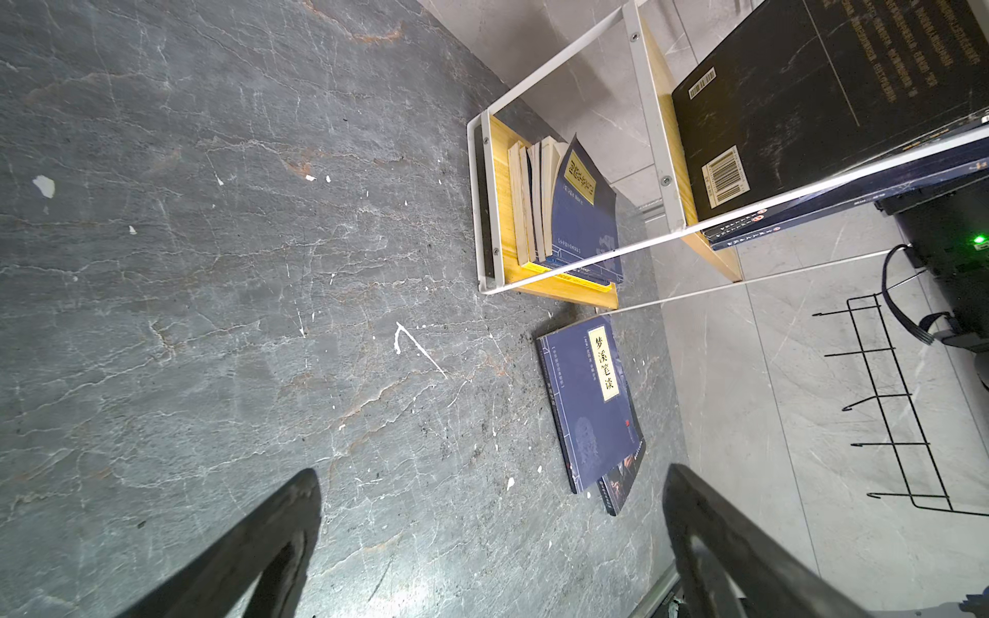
Robot self-check: advance 19 centimeters in gripper direction; still short of the yellow title label located at x=599, y=338?
Answer: Yep.
State the lateral offset of the yellow title label located at x=599, y=338 with respect to the gripper tips. (in cm)
Answer: right 15.4
What distance along the pointing axis separates the jaws from the barcode located at x=726, y=183 (cm)? Just the number.
Answer: 22.5
What horizontal-and-vertical displacement aligns the gripper with the barcode located at x=726, y=183 (cm)?
Answer: right 19.3 and up 3.6
